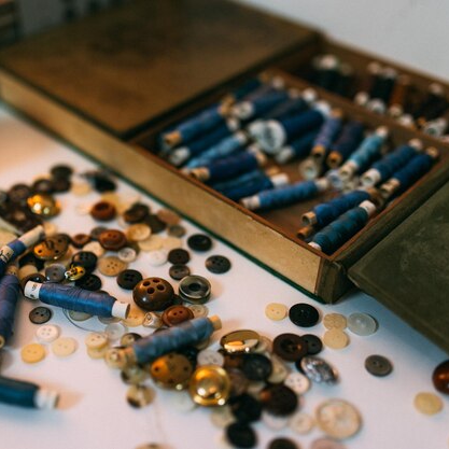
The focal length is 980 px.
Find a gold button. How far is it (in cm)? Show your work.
Pixel: (209, 386)
Edges: (198, 404), (221, 367)
Size in the image = sqrt((221 - 198)**2 + (404 - 367)**2) = 44 px
Physical size ~ 1.9 cm
Depth = focal length * physical size / size in the image = 980 * 1.9 / 44 = 42.3 cm
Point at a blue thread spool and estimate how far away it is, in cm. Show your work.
Pixel: (164, 341)
Edges: (107, 363), (220, 321)
Size in the image = sqrt((220 - 107)**2 + (363 - 321)**2) = 121 px
Physical size ~ 5.6 cm
Depth = focal length * physical size / size in the image = 980 * 5.6 / 121 = 45.4 cm
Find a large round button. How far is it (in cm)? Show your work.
Pixel: (153, 294)
Edges: (132, 294), (173, 294)
Size in the image = 173 - 132 = 41 px
Physical size ~ 2.0 cm
Depth = focal length * physical size / size in the image = 980 * 2.0 / 41 = 47.8 cm
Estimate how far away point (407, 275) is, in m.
0.459
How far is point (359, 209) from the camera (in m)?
0.506
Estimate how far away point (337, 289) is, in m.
0.479
